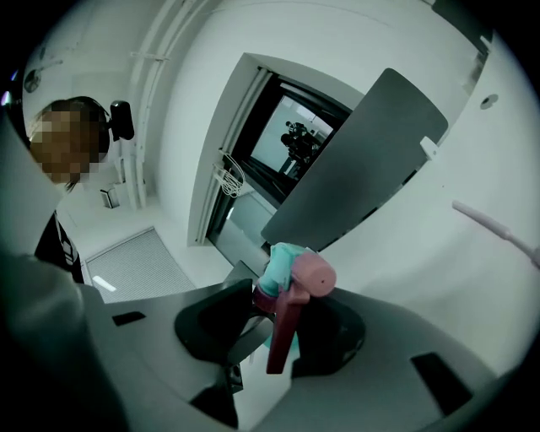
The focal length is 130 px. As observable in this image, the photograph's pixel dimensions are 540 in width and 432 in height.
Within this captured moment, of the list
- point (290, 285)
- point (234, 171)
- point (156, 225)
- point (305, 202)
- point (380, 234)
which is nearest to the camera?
point (290, 285)

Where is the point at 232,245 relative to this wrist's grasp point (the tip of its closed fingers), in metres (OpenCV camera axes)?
(-0.565, 0.366, 1.731)

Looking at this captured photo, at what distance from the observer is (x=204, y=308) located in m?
0.050

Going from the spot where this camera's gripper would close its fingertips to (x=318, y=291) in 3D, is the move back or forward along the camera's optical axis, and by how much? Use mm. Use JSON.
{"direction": "back", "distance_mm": 47}

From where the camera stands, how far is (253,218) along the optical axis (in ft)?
5.554

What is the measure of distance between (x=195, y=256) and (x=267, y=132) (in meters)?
1.844

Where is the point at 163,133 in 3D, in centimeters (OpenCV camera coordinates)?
(-129.6, -100.7, 110.0)

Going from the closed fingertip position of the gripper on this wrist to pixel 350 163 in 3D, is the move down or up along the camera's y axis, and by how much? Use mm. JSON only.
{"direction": "up", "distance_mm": 208}

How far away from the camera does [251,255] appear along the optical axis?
178.2cm

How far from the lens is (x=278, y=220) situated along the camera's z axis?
53.2 cm

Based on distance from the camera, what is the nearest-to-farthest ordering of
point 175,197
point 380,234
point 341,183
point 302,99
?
point 380,234 < point 341,183 < point 302,99 < point 175,197

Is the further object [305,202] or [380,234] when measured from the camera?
[305,202]

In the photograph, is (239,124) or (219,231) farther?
(219,231)

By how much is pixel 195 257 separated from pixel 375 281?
194.0 centimetres

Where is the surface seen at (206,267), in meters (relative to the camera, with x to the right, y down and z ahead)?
(-0.891, 0.703, 1.588)

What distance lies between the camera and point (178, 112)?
0.851 meters

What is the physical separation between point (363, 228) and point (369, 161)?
0.651ft

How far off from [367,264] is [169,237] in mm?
2144

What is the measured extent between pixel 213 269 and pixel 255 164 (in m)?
1.479

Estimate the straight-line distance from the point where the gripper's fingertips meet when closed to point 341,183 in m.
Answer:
0.366

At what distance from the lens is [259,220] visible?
1.642 meters

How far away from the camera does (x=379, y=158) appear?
0.269 m

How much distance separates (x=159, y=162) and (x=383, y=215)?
2.231 metres

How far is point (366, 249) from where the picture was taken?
0.265 meters

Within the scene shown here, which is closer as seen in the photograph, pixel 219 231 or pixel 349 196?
pixel 349 196

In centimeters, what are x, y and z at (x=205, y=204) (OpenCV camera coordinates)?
(-70.5, -13.5, 128.5)

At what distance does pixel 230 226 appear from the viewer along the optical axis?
183.5cm
